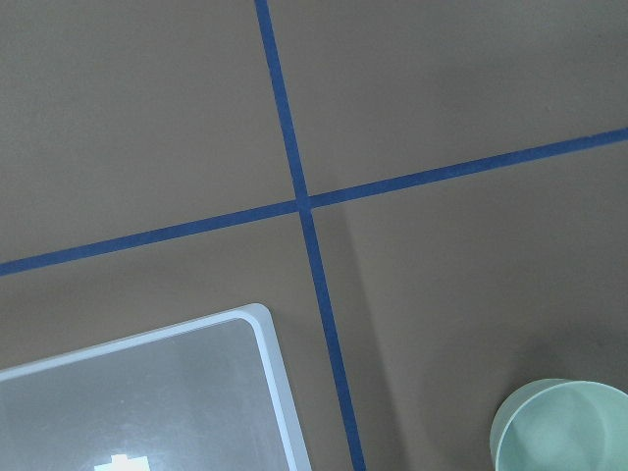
> Please report the distance between the lens and the point at [52, 169].
36.5 centimetres, roughly.
> Looking at this photo, what's the depth of the point at [118, 218]?
The point at [118, 218] sits about 36.4 centimetres away.
> What's the range from the camera to the point at [211, 44]?
Around 36.0 centimetres.
